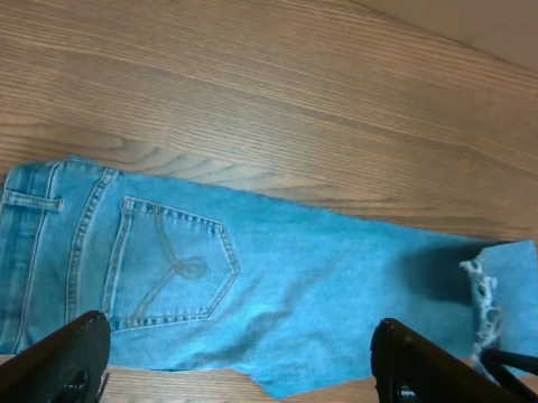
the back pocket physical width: 14 cm
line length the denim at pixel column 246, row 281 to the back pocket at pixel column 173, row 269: 9 cm
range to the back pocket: 42 cm
